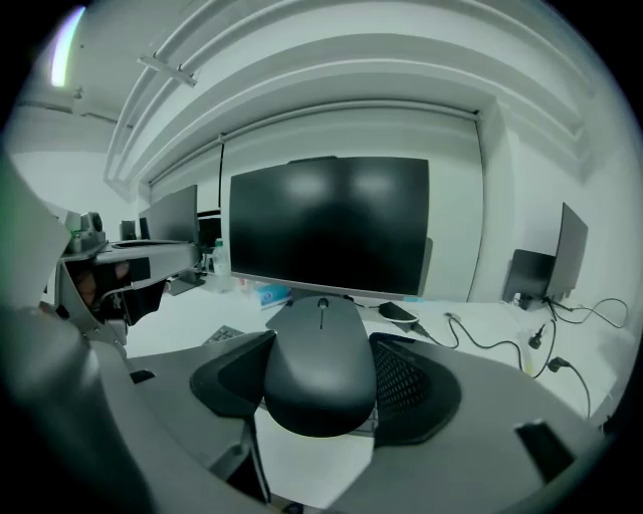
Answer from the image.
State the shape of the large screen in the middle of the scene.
The large screen is a wide rectangle.
Roughly how far is the spot at pixel column 382, row 197 from the dark grey rounded computer mouse at column 319, row 359 in the actual scene? Measure in centimetres. Roughly is fine. Number only.
32
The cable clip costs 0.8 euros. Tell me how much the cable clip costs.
The cable clip costs 0.8 euros.
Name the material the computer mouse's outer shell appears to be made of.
Smooth plastic
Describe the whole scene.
A gripper holds a dark grey computer mouse between its black fingertips above a white desk. Behind it stands a large monitor with a dark screen, with more screens to the left and right. Black cables lie across the right side of the desk, and the walls are white.
